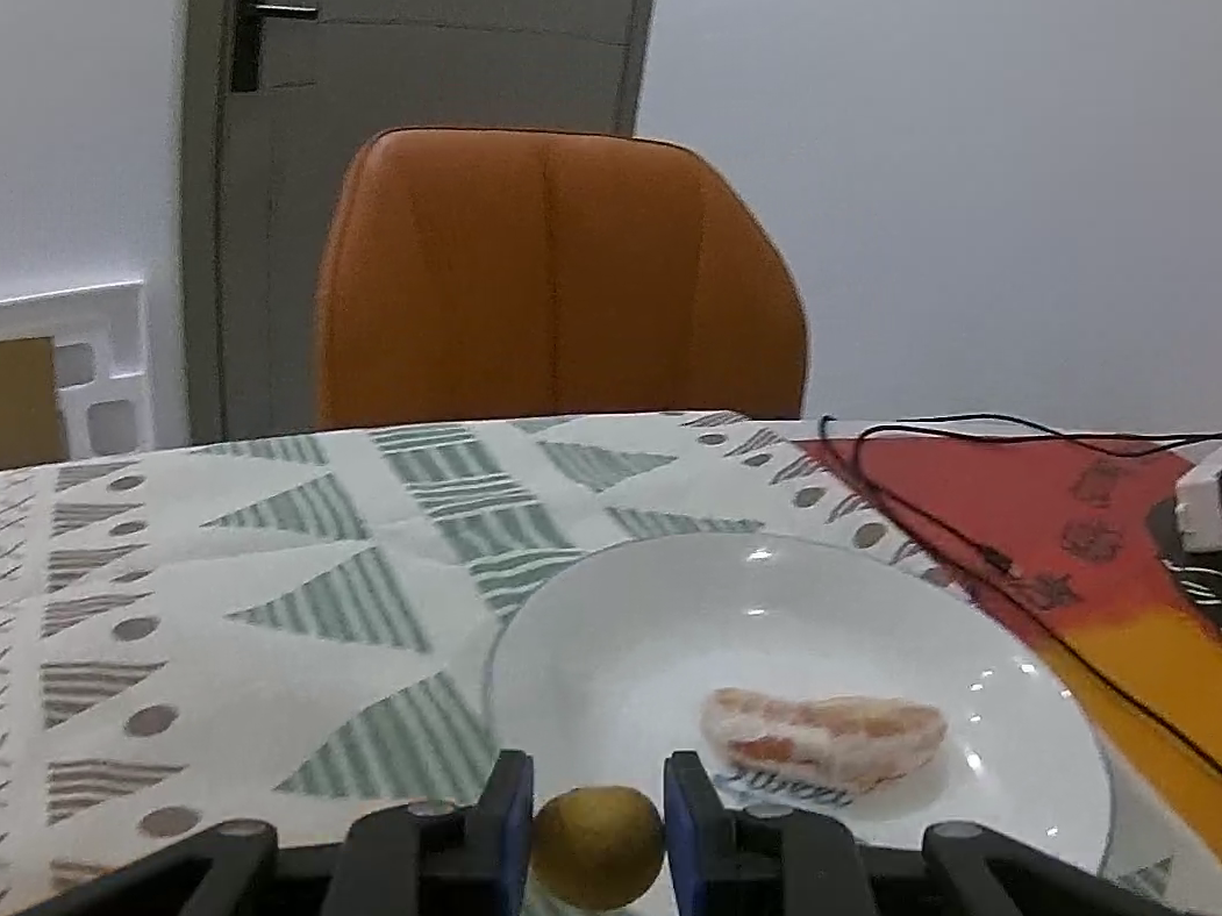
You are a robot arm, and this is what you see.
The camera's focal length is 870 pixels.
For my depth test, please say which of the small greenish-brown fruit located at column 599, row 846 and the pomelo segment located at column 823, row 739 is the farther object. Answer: The pomelo segment
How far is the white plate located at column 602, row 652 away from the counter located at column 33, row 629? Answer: About 22.1 centimetres
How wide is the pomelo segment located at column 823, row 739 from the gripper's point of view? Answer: About 3.0 centimetres
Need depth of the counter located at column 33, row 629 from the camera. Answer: About 28.2 centimetres
